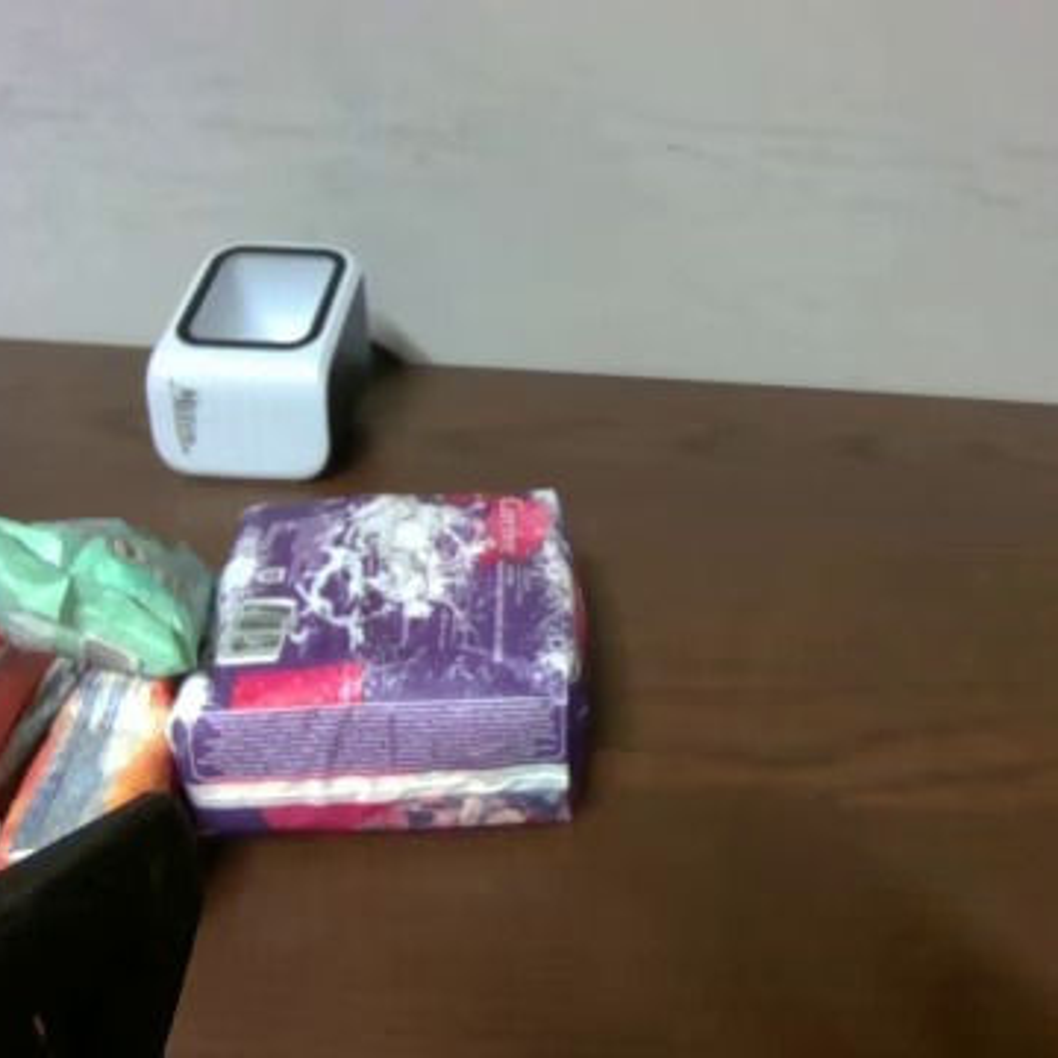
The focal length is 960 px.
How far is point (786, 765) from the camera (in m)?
0.328
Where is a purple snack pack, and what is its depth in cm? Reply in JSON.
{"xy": [377, 715], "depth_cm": 27.0}
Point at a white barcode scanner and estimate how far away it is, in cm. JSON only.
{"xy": [260, 357], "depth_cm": 45.4}
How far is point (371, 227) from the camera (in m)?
0.572
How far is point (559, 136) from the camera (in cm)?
54.0
